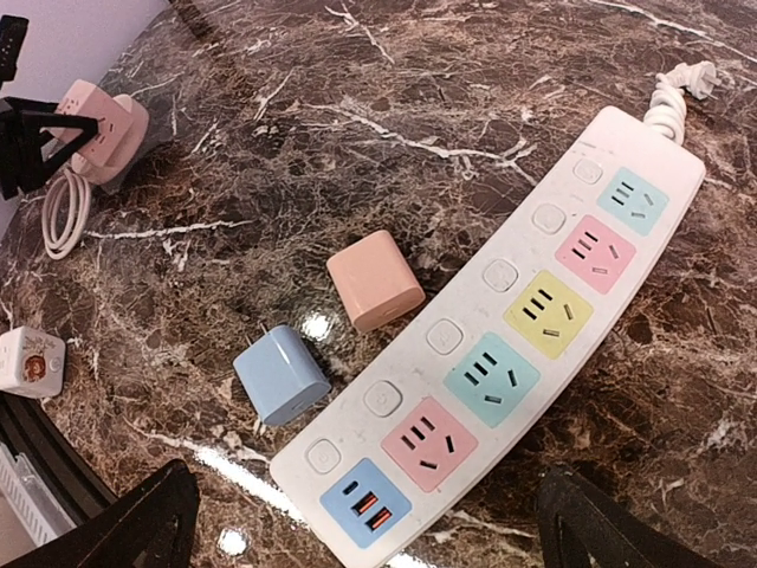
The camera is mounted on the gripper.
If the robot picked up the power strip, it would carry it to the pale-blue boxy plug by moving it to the left in the frame.
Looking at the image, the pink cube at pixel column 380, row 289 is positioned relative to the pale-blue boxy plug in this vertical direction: up.
